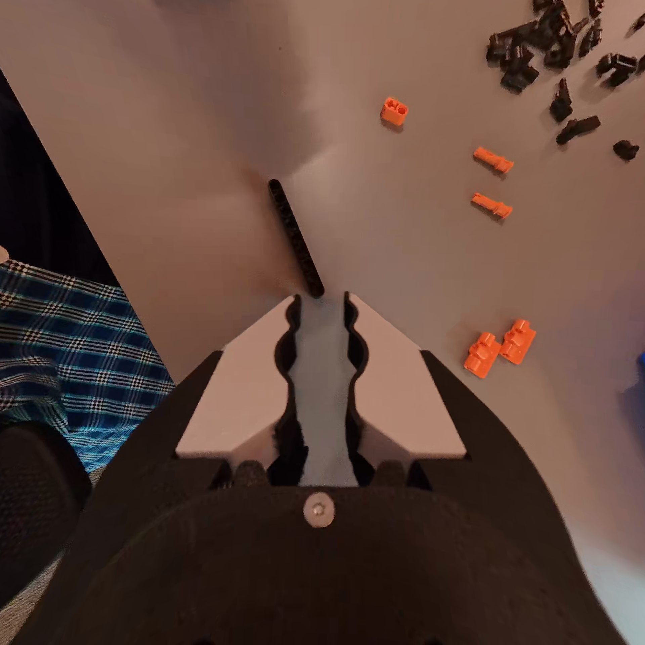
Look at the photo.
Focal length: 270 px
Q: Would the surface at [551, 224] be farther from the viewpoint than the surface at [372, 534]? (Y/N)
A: Y
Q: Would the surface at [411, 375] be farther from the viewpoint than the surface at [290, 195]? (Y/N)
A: N
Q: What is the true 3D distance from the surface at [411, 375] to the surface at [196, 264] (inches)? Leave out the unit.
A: 5.1
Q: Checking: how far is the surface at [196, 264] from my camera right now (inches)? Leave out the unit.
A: 6.0
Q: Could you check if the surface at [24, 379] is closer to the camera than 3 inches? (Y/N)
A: N
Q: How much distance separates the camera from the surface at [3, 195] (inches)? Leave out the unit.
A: 6.0
